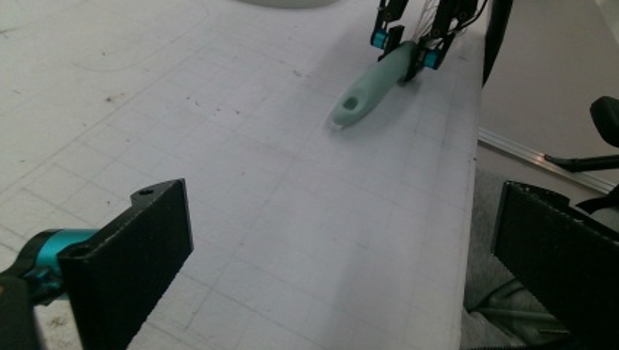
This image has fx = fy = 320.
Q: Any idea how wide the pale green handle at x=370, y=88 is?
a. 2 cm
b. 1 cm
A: a.
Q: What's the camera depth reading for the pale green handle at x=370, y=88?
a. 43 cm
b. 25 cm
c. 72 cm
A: b.
